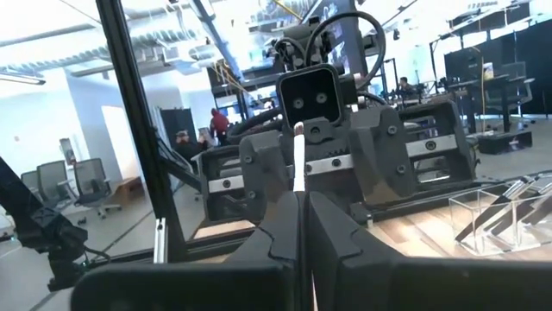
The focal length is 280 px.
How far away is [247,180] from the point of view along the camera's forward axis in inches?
7.46

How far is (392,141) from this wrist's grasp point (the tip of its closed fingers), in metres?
0.094

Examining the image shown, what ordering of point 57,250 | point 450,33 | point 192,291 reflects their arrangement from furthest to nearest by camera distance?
point 450,33 → point 57,250 → point 192,291

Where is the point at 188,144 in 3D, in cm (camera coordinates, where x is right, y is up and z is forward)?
(-129.8, 19.0, 428.1)

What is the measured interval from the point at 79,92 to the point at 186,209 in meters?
2.533

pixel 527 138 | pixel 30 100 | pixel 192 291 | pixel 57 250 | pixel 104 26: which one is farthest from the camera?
pixel 30 100

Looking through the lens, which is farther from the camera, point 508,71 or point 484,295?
point 508,71

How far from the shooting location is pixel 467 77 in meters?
3.938

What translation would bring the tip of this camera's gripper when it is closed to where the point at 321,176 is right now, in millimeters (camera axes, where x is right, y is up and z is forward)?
(23, 5, 86)

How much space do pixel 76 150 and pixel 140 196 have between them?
1.135m

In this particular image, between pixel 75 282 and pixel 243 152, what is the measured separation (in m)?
0.607

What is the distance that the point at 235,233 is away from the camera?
2.075ft

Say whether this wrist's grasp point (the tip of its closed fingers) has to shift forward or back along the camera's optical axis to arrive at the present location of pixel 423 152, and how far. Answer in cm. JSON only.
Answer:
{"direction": "forward", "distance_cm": 6.9}

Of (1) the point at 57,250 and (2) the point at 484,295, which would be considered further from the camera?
(1) the point at 57,250

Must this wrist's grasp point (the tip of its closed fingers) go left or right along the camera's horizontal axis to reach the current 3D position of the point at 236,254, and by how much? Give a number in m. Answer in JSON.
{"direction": "left", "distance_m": 0.019}

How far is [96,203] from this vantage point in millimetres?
3891

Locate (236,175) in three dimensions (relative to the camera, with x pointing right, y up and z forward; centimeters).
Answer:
(-2.7, -1.4, 20.9)

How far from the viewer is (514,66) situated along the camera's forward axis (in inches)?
141.92

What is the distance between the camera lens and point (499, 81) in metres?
3.613

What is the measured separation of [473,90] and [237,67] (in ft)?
11.832

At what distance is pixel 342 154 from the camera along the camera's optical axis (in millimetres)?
195

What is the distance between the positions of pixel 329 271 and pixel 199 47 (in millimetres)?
5253

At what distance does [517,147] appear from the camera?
3.375m

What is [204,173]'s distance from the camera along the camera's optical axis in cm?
21.5

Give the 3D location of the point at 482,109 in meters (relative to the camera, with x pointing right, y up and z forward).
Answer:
(2.903, 0.662, 3.845)

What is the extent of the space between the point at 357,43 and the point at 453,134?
76.0 centimetres

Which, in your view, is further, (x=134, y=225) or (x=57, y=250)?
(x=134, y=225)
